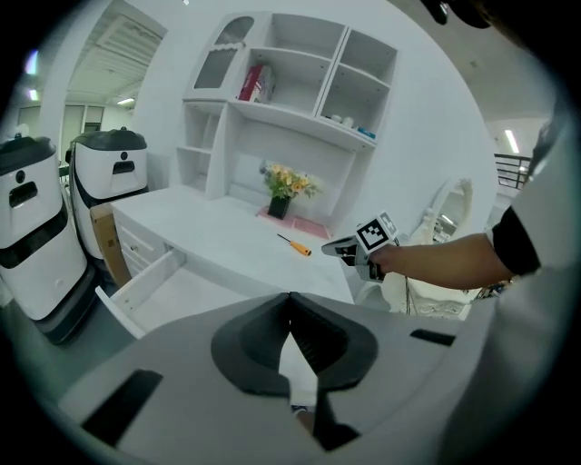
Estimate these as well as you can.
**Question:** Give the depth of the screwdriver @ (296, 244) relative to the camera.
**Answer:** 55.1 centimetres or so.

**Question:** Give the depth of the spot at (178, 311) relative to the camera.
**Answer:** 28.2 centimetres or so.

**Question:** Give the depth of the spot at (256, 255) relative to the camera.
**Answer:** 43.3 centimetres or so.

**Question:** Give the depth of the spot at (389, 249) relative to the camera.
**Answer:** 26.8 centimetres or so.

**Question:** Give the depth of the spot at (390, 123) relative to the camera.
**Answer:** 61.0 centimetres or so.

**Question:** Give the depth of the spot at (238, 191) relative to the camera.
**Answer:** 85.4 centimetres or so.

